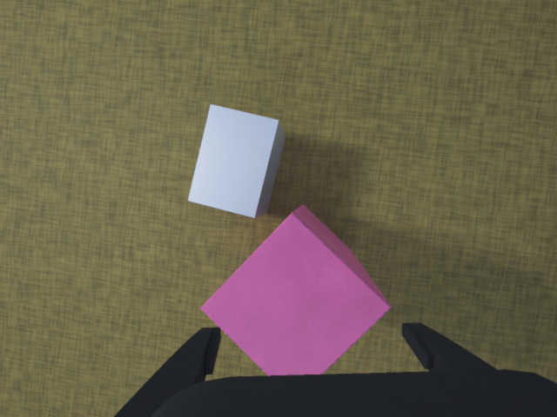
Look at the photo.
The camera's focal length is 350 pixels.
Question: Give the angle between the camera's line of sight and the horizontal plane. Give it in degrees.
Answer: approximately 84 degrees

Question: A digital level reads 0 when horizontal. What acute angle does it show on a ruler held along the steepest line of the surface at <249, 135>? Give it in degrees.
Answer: approximately 0 degrees

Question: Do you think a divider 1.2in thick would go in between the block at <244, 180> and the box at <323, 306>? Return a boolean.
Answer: false

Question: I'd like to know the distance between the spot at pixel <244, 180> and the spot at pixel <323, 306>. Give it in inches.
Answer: approximately 5.5in

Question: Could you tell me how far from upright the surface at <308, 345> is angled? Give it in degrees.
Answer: approximately 90 degrees

